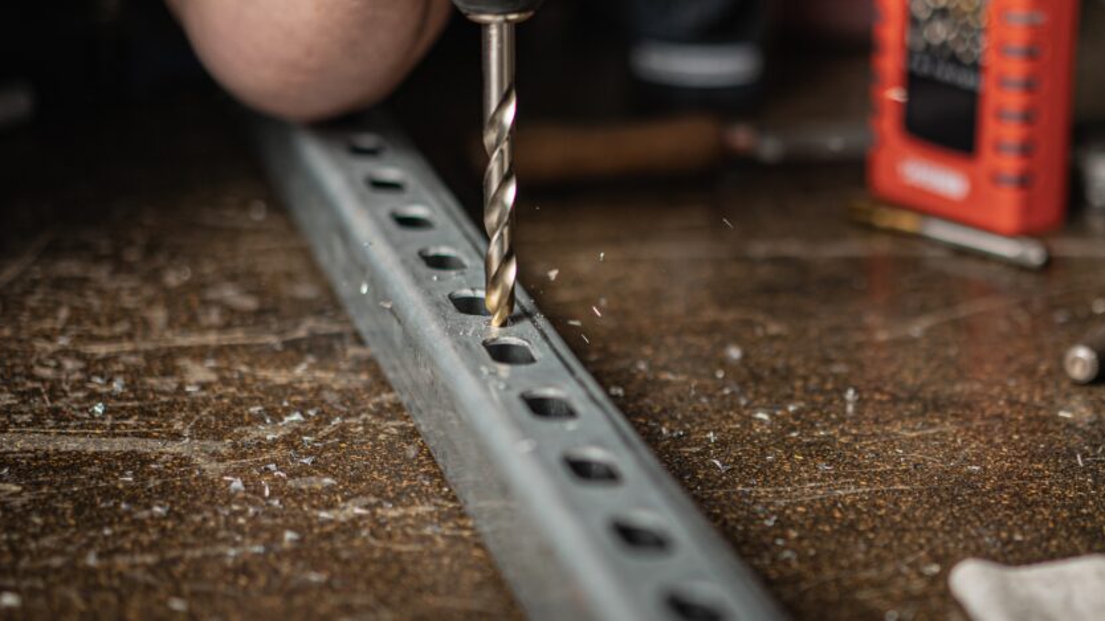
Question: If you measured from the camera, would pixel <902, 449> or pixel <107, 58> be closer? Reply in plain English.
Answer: Between pixel <107, 58> and pixel <902, 449>, the nearer to the camera turns out to be pixel <902, 449>.

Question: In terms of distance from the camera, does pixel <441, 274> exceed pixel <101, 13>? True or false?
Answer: false

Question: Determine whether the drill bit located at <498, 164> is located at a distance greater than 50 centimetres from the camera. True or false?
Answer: true

